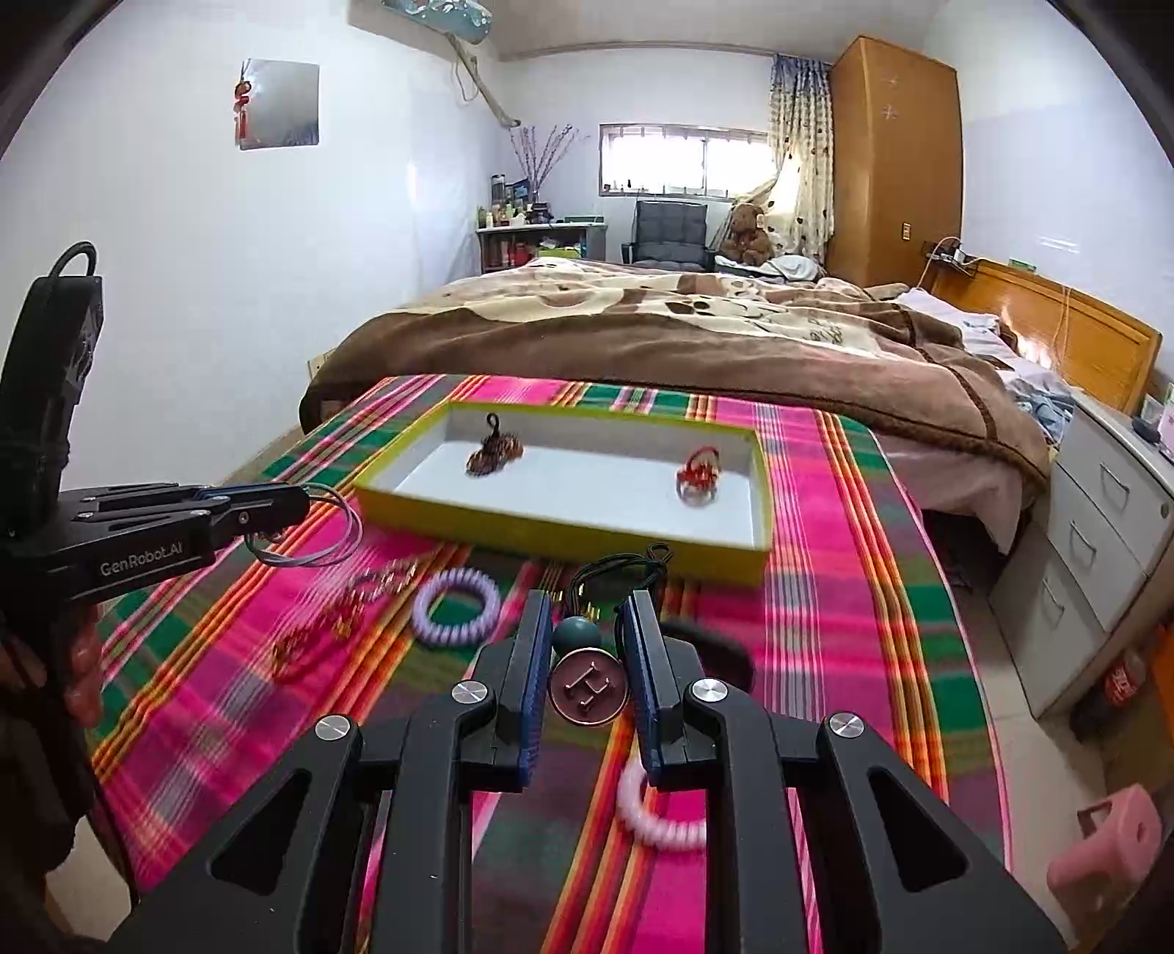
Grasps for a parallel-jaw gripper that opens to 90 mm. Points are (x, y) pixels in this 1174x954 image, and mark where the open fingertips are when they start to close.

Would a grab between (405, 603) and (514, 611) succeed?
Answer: Yes

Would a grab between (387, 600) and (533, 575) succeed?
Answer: No

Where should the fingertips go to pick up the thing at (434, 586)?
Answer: [[395, 626], [516, 591]]

